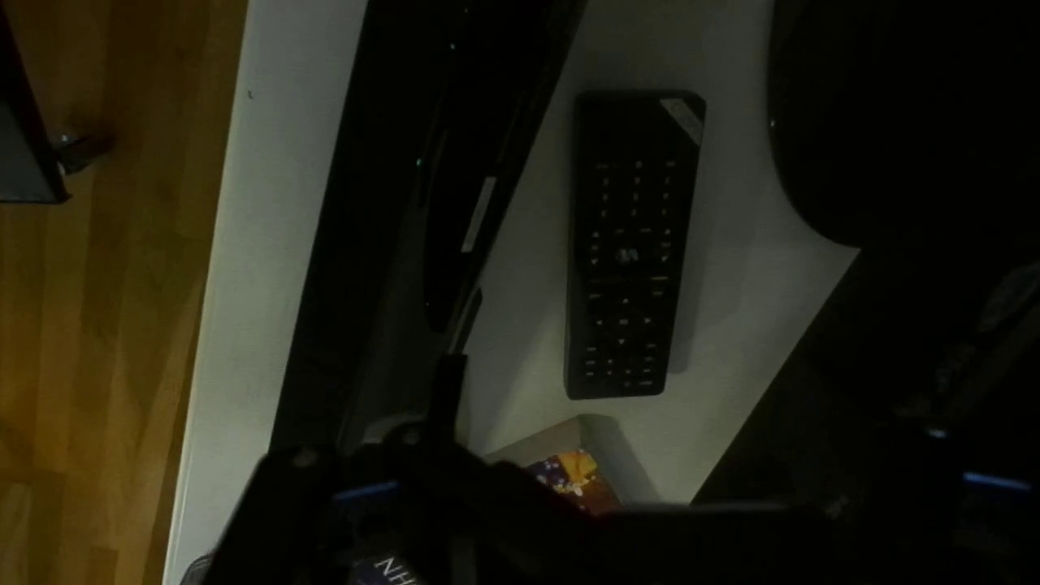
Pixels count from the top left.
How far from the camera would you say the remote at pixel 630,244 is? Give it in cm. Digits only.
27.9
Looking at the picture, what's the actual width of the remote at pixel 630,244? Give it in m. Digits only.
0.055
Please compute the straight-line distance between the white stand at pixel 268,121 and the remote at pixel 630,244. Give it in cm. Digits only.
16.8
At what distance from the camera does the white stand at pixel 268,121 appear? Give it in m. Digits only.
0.253
